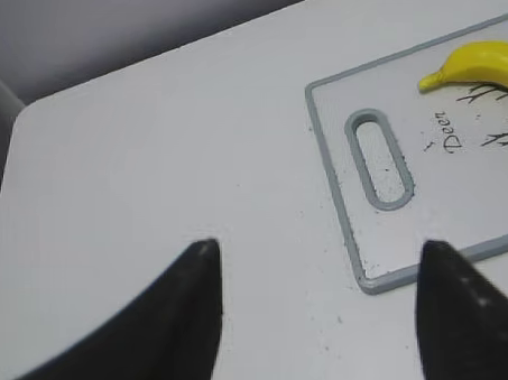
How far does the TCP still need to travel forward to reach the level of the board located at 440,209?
~27.6 cm
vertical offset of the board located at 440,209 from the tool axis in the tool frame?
down by 12.8 cm
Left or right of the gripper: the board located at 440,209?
right
